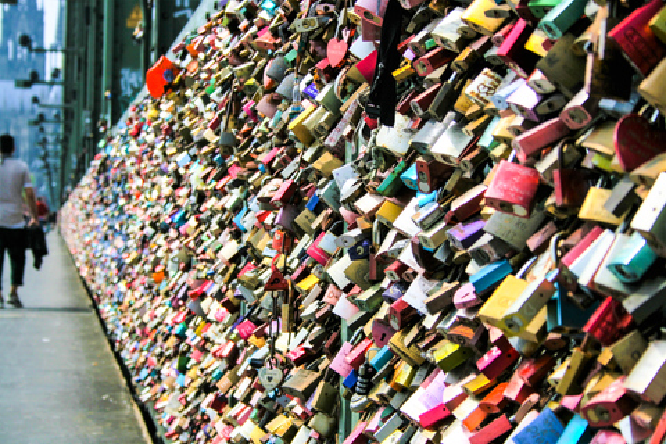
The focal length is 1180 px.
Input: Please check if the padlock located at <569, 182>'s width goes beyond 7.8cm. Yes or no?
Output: No.
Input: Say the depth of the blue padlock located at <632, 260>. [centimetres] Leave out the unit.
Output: 98.7
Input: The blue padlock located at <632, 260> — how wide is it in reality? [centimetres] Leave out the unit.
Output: 3.9
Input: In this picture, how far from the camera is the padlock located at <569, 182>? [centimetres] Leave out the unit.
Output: 108.8
